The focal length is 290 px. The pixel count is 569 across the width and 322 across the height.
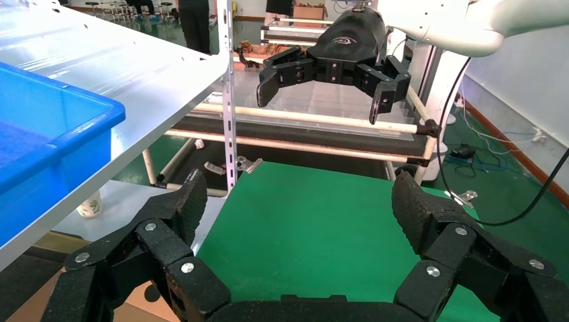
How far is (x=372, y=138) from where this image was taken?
1.097 meters

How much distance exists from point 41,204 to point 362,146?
99.0 centimetres

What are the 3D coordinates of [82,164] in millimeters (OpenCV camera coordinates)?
(-193, 0, 276)

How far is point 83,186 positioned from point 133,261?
234mm

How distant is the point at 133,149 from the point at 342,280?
1.406 feet

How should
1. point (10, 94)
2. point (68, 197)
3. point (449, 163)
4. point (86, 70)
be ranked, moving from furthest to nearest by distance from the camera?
point (449, 163) > point (86, 70) > point (10, 94) > point (68, 197)

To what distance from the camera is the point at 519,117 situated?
9.653 feet

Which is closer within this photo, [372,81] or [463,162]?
[372,81]

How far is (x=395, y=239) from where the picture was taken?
2.128ft

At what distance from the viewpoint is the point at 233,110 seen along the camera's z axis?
0.699 meters

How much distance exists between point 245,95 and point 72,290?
137.8cm

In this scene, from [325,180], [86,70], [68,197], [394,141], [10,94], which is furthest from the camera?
[394,141]

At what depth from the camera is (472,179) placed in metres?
2.595

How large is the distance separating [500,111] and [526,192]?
119.2 cm

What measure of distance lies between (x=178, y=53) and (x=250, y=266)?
1.550 ft

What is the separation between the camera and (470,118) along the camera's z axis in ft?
12.008

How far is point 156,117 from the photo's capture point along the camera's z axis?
43.1 cm

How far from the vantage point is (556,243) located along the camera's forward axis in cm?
199.2

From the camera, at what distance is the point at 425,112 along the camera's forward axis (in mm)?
1138

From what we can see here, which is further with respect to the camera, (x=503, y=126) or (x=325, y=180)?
(x=503, y=126)

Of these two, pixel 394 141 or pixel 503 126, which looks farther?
pixel 503 126

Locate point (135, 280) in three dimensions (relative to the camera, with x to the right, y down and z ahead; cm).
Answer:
(-5.4, 4.2, 10.5)

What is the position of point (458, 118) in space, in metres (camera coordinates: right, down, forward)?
(2.190, -0.583, 3.662)
